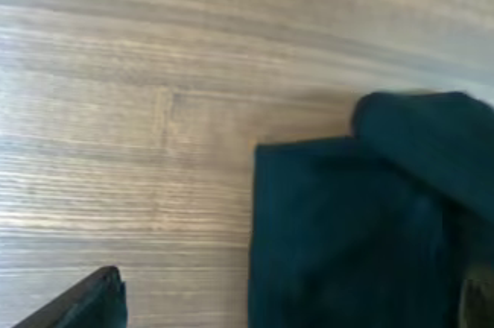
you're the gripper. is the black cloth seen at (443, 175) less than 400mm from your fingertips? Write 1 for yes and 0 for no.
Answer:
1
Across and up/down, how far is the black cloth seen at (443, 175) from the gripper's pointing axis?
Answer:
98mm right and 110mm down
